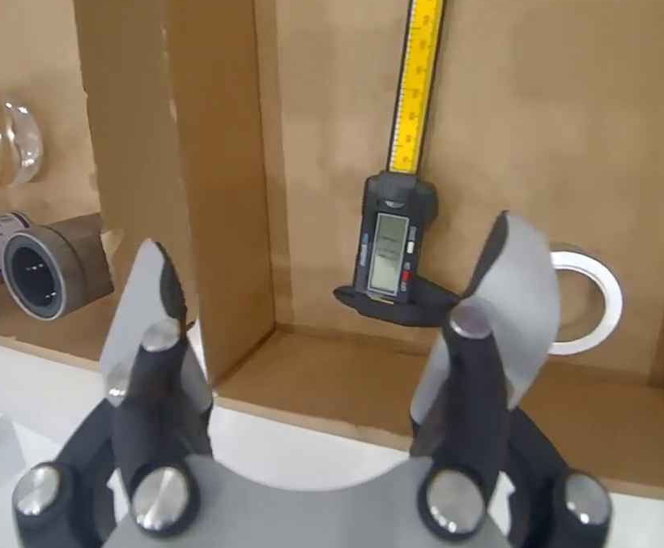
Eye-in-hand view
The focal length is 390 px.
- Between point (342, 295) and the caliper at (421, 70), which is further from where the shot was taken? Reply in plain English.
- Point (342, 295) is further away.
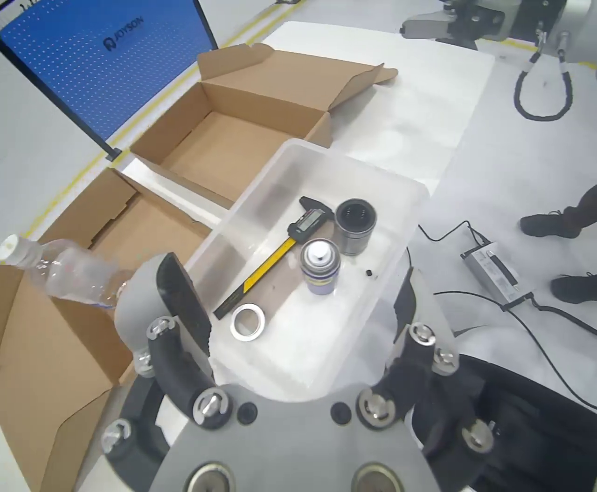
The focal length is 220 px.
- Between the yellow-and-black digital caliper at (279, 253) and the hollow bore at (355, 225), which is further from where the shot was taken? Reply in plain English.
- The yellow-and-black digital caliper is further away.
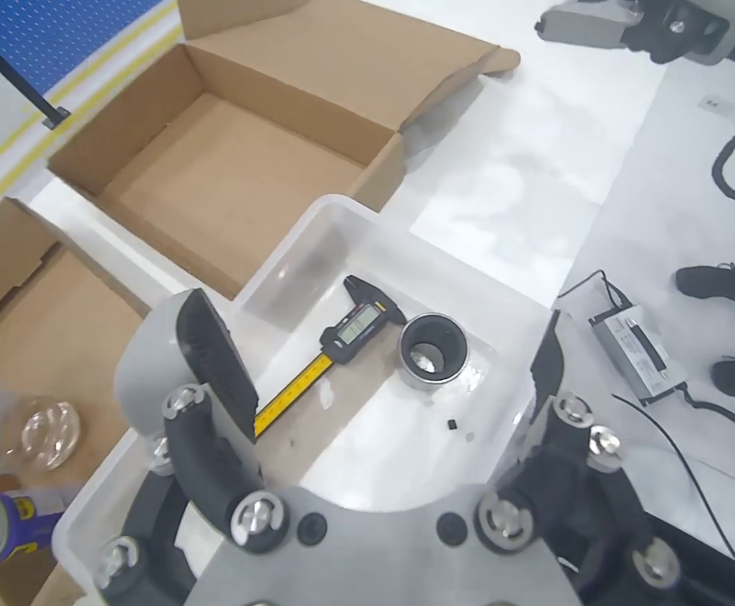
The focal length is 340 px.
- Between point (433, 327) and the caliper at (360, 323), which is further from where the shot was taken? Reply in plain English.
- The caliper at (360, 323) is further away.
